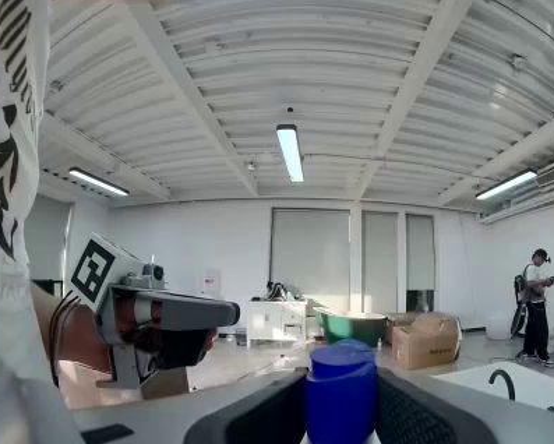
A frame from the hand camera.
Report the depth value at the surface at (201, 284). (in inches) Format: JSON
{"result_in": 152.2}
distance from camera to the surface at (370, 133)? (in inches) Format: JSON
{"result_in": 93.1}
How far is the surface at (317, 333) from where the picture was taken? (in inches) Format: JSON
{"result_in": 137.5}
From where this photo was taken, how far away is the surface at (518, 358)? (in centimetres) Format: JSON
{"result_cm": 124.8}
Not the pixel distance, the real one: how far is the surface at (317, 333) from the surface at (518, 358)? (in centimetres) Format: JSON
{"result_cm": 343.1}
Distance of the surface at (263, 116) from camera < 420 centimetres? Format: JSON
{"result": true}
